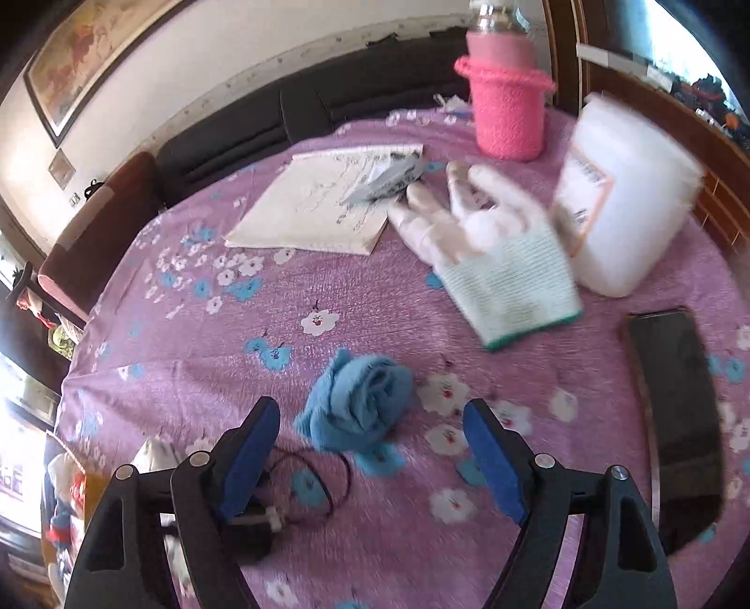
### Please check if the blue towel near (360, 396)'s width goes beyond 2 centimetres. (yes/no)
yes

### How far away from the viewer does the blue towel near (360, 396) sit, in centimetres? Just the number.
11.3

